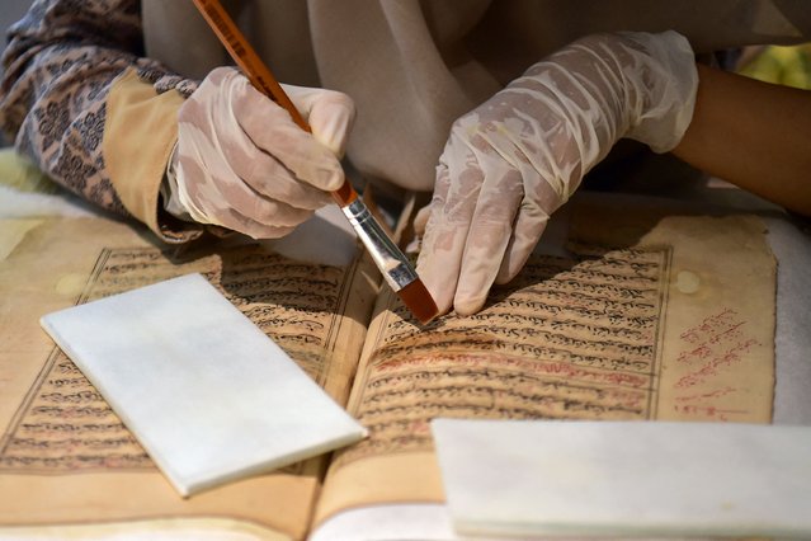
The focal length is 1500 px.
Depth reading at the old manuscript page seen at (571, 347)? Answer in a sentence. The old manuscript page seen at (571, 347) sits about 687 mm away.
What depth would a depth sensor at the camera report for the white rectangular card seen at (198, 384)? Answer in a sentence. Its depth is about 656 mm.
From the white rectangular card seen at (198, 384), how far is the point at (555, 398)? Tell me briefly. Roughly 156 mm in a straight line.
In this picture, how far from the camera is the metal ferrule of brush? Tell me briefly. Depth: 693 mm.
